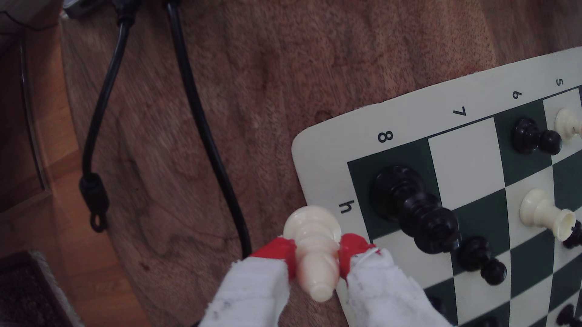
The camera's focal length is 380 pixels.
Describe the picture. A gripper with red tips holds a cream chess piece beside a green and white chessboard on a wooden table, with black cables nearby.
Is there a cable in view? Yes, a black one
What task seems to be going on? Moving chess pieces
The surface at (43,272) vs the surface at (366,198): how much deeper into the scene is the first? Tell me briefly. Roughly 79.2 centimeters farther from the camera.
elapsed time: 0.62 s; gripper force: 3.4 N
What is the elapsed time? 0.62 s
